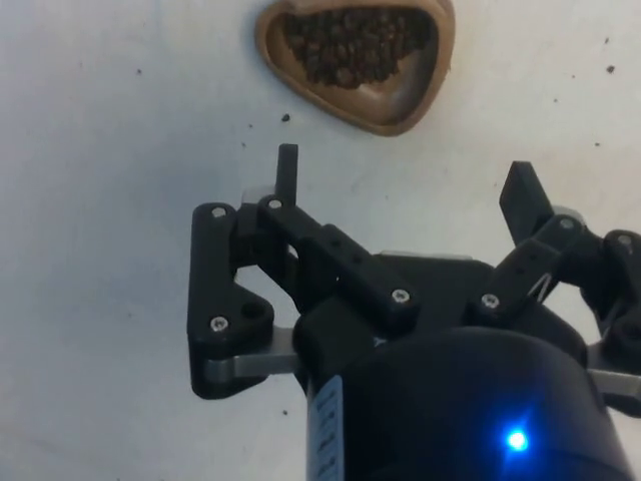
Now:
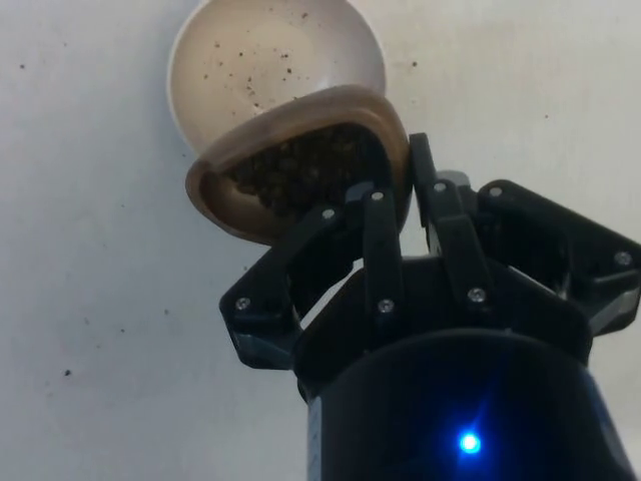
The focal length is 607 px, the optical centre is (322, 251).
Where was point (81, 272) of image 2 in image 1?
out of view
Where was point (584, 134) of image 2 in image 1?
out of view
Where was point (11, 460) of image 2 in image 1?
[133, 223]
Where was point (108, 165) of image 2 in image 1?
out of view
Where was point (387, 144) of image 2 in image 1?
moved
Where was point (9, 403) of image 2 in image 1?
[178, 134]
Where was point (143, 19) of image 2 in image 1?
out of view
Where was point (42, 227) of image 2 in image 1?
out of view
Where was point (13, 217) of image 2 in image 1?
out of view
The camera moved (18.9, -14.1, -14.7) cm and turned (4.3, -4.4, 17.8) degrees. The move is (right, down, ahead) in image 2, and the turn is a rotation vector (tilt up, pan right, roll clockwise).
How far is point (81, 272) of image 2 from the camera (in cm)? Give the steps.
Same point in image 1: out of view, so can't triangulate
Estimated depth ≈ 44.0 cm
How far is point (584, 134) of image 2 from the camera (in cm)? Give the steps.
Same point in image 1: out of view, so can't triangulate
Estimated depth ≈ 41.8 cm
